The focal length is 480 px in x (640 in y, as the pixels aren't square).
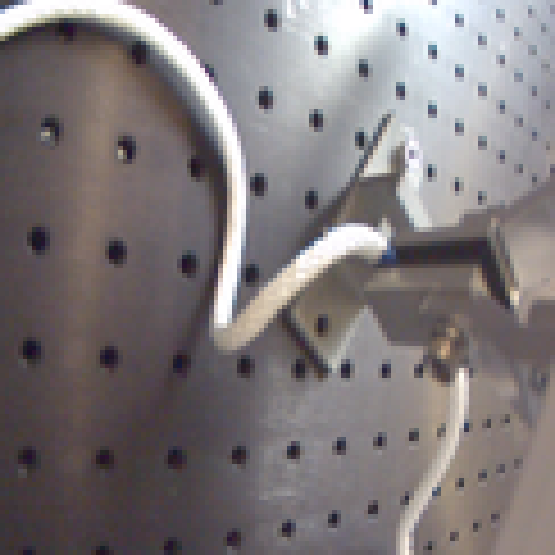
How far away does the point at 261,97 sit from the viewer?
17.5cm

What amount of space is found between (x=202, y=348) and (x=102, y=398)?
36 millimetres

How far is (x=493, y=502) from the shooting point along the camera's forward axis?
0.901 feet

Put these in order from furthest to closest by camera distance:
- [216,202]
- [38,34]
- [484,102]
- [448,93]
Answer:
[484,102] > [448,93] > [216,202] > [38,34]

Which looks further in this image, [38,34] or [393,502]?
[393,502]

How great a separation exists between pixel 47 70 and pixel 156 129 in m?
0.038

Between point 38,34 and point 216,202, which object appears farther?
point 216,202

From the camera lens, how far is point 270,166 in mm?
171

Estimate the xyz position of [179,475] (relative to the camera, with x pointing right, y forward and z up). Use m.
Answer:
(-0.033, 0.152, -0.050)

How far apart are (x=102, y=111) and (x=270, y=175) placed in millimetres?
63

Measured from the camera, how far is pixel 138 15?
0.134 m

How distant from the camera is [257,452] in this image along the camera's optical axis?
0.557 ft

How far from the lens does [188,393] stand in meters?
0.154

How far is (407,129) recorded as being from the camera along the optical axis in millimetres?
215

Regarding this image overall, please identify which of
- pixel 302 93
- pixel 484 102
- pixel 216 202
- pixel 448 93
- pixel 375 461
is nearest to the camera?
pixel 216 202

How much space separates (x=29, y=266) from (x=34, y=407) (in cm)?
3.1

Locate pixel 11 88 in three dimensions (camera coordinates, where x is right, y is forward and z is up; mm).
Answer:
(-77, 120, 41)

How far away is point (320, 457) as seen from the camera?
0.187m

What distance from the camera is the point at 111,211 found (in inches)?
5.46

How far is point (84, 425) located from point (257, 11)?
0.123 m

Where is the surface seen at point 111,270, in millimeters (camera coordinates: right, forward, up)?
(-50, 139, 2)

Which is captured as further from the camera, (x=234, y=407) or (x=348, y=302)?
(x=348, y=302)

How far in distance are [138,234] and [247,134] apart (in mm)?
48
